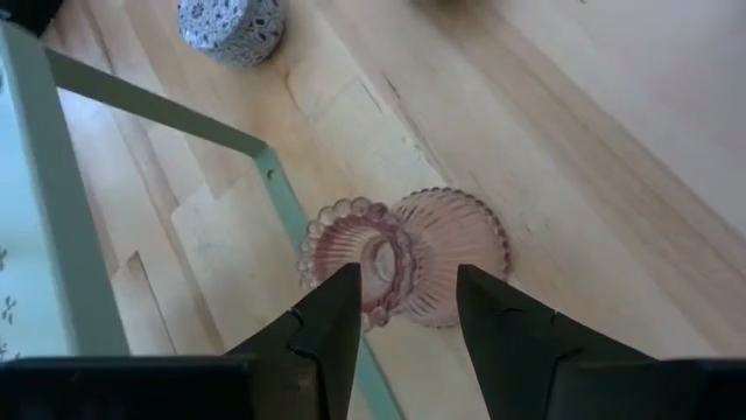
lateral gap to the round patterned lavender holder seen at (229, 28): left 3.7 inches
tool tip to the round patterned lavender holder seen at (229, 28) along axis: 5.3 inches
